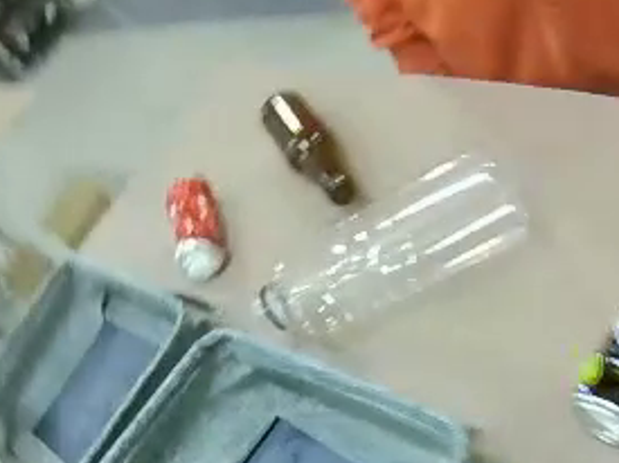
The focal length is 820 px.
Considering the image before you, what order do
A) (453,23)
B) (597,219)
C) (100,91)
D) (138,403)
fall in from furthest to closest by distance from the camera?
(100,91), (453,23), (138,403), (597,219)

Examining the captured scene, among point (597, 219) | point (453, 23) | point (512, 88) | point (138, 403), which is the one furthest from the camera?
point (453, 23)

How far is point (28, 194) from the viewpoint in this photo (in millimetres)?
3784

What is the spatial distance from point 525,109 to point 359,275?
21.0 cm

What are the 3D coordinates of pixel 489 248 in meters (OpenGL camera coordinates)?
(0.141, -0.011, -0.630)

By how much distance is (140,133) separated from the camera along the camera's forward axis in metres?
3.405

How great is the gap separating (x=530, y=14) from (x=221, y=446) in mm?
597

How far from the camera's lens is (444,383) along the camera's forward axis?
0.577m

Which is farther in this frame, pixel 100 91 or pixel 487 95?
pixel 100 91

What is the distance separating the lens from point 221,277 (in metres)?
0.821

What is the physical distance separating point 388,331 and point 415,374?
0.052 meters

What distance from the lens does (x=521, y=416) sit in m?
0.522

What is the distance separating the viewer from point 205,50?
11.602 ft

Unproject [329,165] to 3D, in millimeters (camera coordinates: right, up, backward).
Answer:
(19, 62, -762)

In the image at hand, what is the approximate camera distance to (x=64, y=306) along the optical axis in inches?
35.35

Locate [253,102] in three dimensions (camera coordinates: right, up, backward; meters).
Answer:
(-0.068, 0.161, -1.001)

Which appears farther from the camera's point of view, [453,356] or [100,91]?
[100,91]

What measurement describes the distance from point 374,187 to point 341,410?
0.241 m

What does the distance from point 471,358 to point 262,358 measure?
158 millimetres

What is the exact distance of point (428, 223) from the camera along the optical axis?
0.689m

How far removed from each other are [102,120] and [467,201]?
10.872 ft

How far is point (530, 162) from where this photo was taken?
66.1 centimetres

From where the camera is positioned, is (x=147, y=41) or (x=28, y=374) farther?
(x=147, y=41)
